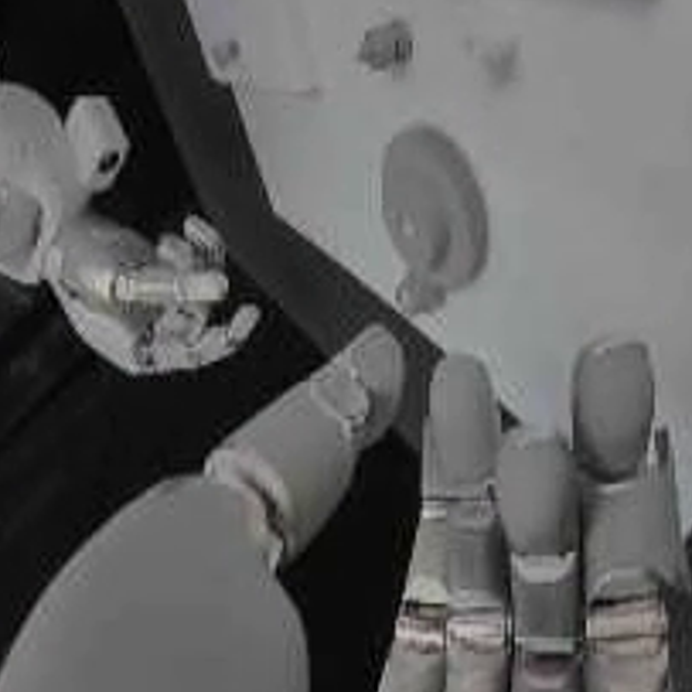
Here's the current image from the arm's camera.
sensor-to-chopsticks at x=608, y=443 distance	no chopsticks in view
distance from camera to the point at x=502, y=22	13.5cm
the point at x=683, y=277 distance to camera	11.7cm
farther one between the disc at x=434, y=213 and the point at x=608, y=138	the disc at x=434, y=213
